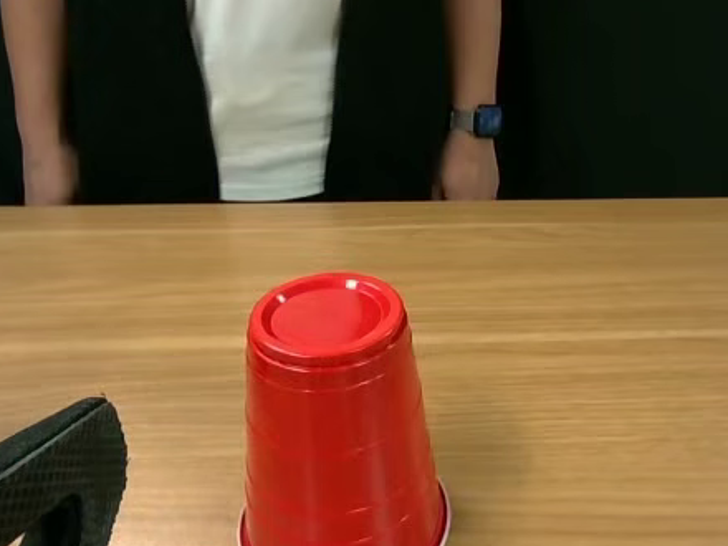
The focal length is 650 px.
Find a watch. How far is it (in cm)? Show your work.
Position in the image: (480, 121)
Endpoints: (450, 121), (502, 121)
Apparent size = 502 − 450 = 52 px
Physical size ≈ 5.5 cm
Depth = focal length × physical size ÷ apparent size = 650 × 5.5 ÷ 52 = 68.8 cm
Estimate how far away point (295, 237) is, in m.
0.578
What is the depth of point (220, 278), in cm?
51.2
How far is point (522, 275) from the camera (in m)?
0.513
